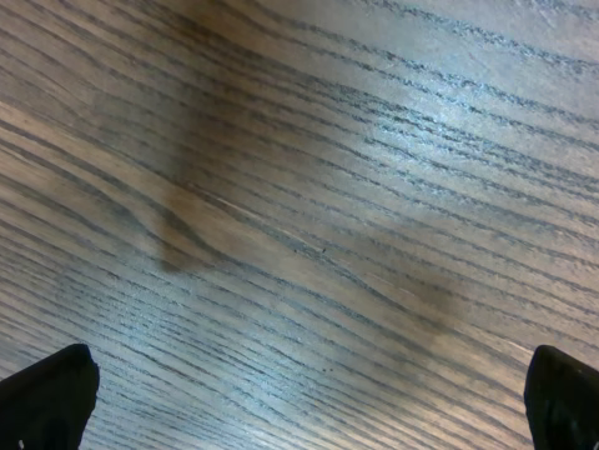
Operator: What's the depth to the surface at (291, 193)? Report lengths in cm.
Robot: Looks like 11.5 cm.
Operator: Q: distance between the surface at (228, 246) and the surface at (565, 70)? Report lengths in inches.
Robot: ~4.1 in
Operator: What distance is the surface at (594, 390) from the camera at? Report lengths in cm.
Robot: That's 7.1 cm.
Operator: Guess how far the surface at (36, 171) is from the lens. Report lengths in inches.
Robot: The depth is 4.4 in.
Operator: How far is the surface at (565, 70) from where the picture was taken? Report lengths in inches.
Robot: Roughly 4.2 in.
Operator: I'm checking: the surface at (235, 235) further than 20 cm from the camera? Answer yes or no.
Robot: no
